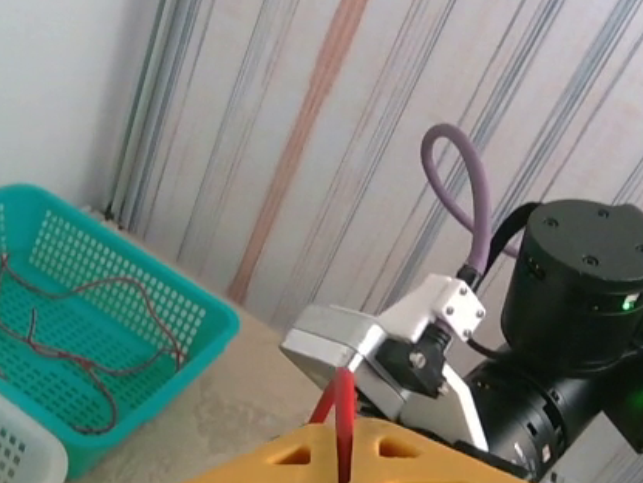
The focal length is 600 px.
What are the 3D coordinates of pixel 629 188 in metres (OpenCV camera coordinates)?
(0.372, -0.064, 0.713)

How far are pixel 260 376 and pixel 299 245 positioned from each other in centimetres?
21.2

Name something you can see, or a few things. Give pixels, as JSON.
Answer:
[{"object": "red cable", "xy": [343, 404]}]

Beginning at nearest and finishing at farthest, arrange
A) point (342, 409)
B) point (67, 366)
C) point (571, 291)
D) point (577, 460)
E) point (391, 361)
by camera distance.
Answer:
point (342, 409)
point (391, 361)
point (571, 291)
point (67, 366)
point (577, 460)

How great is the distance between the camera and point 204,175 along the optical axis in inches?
37.20

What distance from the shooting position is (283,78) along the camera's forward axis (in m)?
0.841

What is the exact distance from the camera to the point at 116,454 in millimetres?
632

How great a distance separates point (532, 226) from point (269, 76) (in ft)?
2.160

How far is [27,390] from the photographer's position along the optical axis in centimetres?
64.8

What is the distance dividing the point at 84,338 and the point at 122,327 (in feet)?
0.157

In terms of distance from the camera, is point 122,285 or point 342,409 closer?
point 342,409

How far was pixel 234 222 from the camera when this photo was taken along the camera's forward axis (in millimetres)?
951

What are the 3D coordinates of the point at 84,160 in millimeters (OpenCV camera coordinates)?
(-386, -133, 985)

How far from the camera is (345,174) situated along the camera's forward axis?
852 millimetres

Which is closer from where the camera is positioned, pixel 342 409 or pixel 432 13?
pixel 342 409

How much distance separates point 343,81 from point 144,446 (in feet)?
1.681

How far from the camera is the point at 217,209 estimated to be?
0.957 metres

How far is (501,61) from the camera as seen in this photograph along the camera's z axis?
724 millimetres
